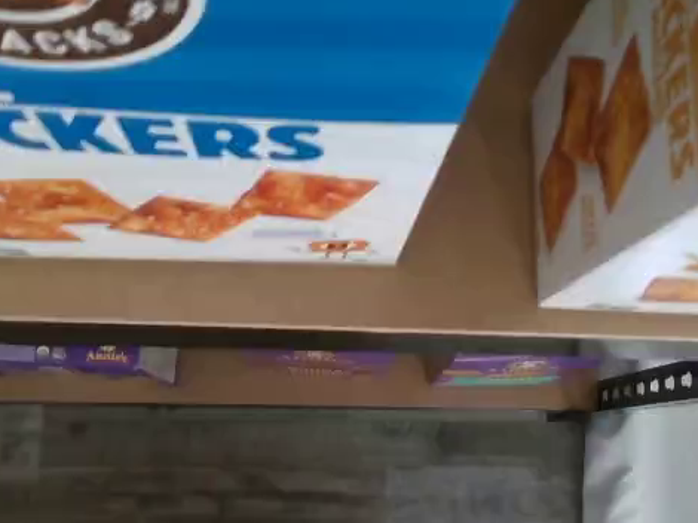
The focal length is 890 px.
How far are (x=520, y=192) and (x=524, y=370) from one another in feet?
1.750

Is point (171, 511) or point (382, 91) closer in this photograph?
point (382, 91)

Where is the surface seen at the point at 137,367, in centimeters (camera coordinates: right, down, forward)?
(-17.3, 8.7, 73.8)

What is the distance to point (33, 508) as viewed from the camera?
96.3cm

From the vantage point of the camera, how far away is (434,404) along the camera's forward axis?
3.057 feet

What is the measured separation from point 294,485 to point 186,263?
0.725m

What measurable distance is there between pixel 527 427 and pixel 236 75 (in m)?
0.899

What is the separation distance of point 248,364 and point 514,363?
30.0cm

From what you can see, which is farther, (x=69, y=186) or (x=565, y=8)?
(x=565, y=8)

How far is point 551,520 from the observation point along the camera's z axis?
970 mm

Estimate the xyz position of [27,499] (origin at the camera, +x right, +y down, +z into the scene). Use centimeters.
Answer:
(-34.2, 25.4, 96.4)

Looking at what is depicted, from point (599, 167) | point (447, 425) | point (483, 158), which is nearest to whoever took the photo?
point (599, 167)

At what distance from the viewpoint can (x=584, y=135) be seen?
0.239 metres

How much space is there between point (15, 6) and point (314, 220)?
11.3 cm

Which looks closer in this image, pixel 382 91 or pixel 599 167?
pixel 382 91

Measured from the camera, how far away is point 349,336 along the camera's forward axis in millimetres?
309

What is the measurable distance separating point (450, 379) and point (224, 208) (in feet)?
2.198

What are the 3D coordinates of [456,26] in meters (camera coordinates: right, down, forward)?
(0.015, -0.033, 0.128)

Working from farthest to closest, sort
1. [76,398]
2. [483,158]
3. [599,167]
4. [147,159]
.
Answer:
1. [76,398]
2. [483,158]
3. [599,167]
4. [147,159]

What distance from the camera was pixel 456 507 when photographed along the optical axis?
972mm

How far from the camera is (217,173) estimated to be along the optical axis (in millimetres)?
194

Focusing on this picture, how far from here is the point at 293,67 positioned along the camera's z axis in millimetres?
143

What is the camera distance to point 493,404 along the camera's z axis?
0.933 meters
